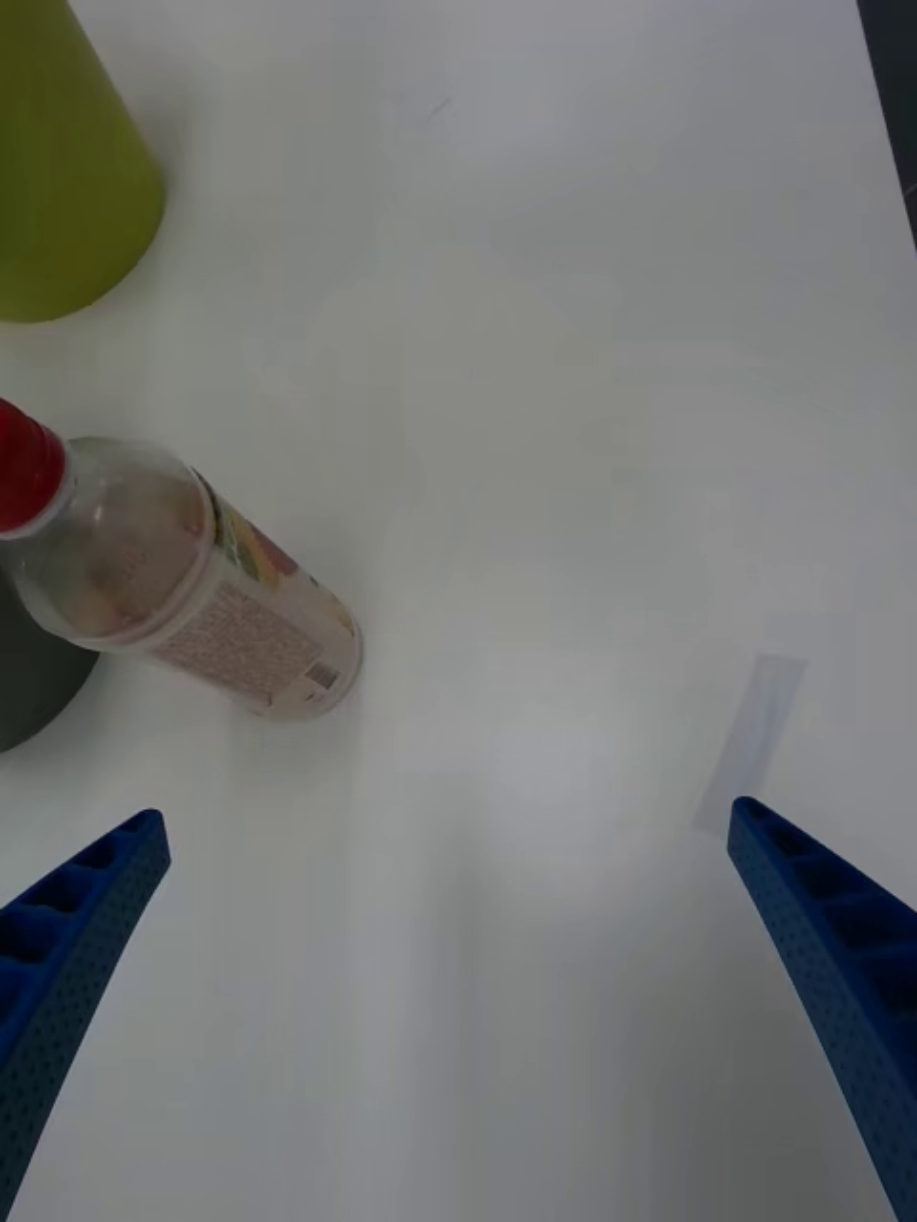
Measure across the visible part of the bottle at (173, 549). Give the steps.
Physical size ~ 6.0 cm
Opposite edges: (134, 653), (201, 477)
Size in pixels = sqrt((201 - 134)**2 + (653 - 477)**2) = 188 px
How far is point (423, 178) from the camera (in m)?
0.449
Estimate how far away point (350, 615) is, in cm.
36.1
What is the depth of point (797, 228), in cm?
38.6
